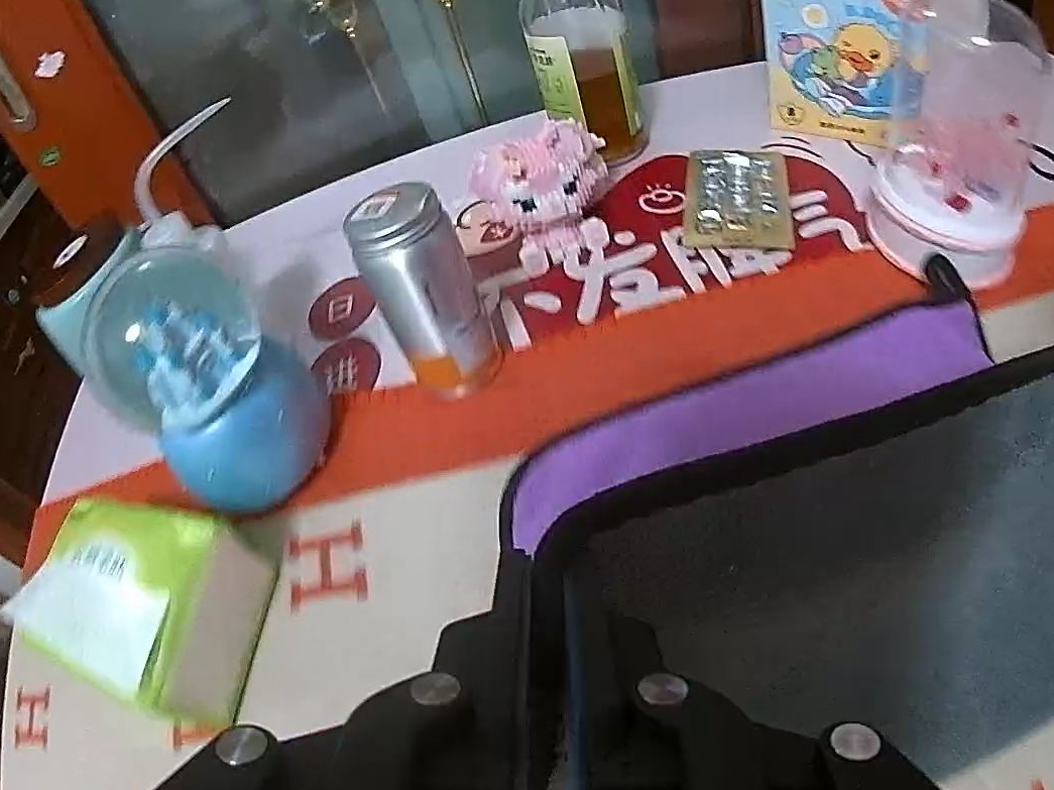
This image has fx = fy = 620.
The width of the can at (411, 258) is 5 centimeters.
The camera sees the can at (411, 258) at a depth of 28 centimeters.
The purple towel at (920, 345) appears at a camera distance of 28 centimeters.
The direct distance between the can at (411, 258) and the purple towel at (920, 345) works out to 26 centimeters.
